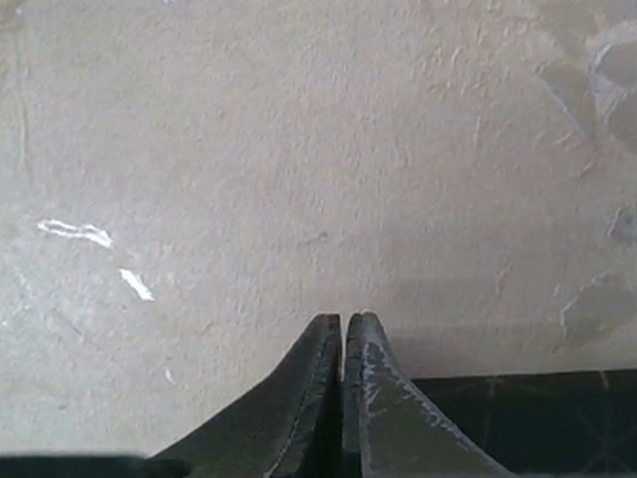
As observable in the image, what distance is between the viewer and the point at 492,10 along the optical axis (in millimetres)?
179

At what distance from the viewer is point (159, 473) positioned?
0.037m

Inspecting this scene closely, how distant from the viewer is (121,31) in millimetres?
179

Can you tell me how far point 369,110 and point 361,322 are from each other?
0.208ft

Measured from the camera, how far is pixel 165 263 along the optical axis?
18.0 cm

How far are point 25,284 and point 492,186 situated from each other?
11.5 centimetres

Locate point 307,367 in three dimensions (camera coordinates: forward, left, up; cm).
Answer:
(11.0, 0.1, -1.9)

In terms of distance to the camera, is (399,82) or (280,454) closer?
(280,454)

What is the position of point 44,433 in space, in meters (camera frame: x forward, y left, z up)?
(0.181, 0.064, -0.046)

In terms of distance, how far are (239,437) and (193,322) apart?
0.098m

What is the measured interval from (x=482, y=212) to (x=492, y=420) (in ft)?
0.167

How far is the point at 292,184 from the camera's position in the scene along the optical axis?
7.09 inches

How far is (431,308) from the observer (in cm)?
18.1

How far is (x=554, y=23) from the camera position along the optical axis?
17.9 centimetres

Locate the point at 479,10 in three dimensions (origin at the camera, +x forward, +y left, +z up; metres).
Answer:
(0.179, -0.040, 0.057)

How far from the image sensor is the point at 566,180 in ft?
0.592

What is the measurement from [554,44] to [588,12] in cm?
1.2

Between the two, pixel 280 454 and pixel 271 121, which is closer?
pixel 280 454

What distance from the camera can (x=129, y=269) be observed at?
180 millimetres

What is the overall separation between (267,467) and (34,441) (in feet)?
0.411
